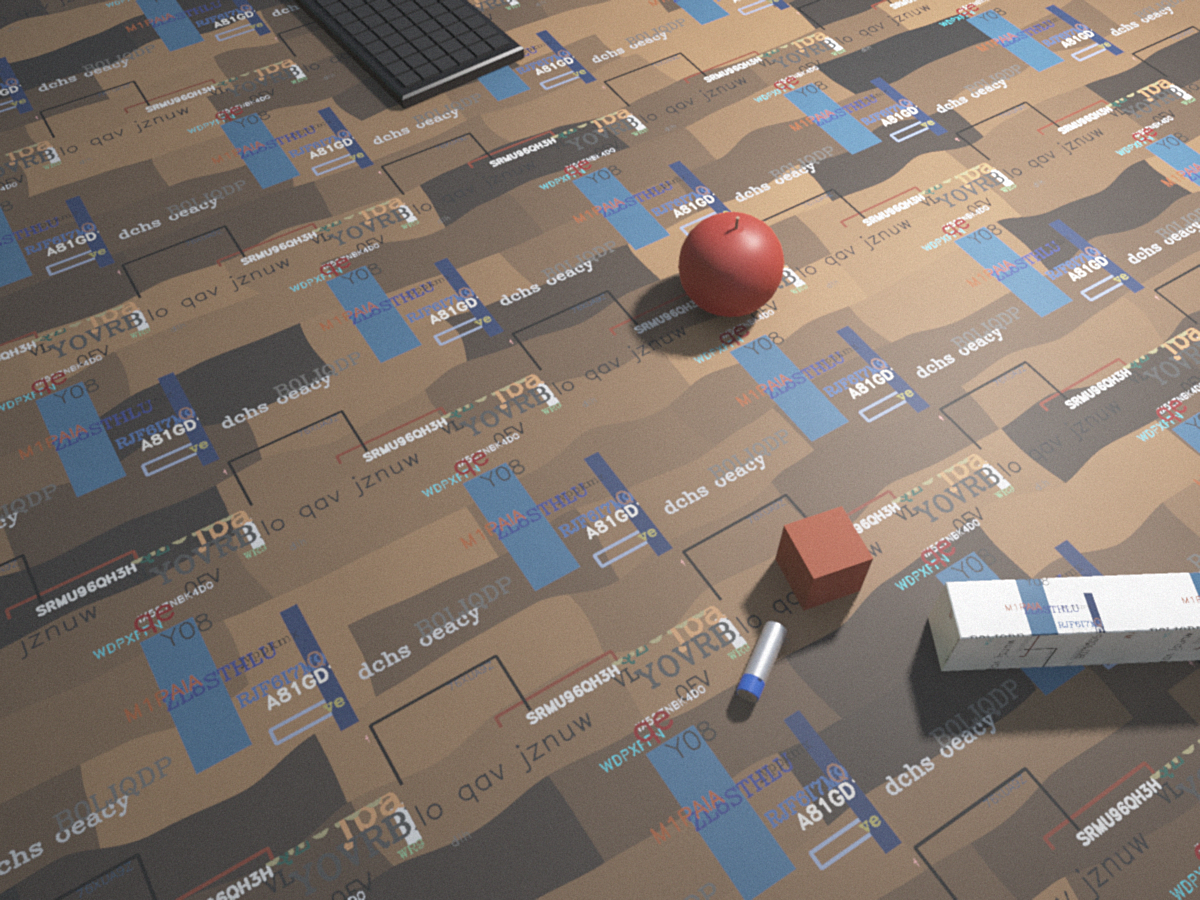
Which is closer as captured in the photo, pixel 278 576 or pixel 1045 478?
pixel 278 576

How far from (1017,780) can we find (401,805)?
35.3cm

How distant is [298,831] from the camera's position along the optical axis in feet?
2.05

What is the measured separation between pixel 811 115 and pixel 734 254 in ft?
0.90

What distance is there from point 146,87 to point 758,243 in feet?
1.95

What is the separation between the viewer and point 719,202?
3.068ft

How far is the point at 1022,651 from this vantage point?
2.195 feet

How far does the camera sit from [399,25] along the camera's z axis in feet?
3.44

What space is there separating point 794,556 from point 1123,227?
0.46 m

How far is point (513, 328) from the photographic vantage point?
0.85 metres

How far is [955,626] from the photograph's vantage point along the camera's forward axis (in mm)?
659

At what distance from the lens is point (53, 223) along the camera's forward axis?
91.2 cm

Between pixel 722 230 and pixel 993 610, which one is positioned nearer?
pixel 993 610

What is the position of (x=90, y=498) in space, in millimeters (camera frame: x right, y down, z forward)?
(-342, 33, 755)

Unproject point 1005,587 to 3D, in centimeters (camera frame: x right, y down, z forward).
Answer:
(24.2, 8.2, 67.1)

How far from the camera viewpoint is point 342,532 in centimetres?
74.1

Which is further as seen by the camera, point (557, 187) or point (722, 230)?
point (557, 187)
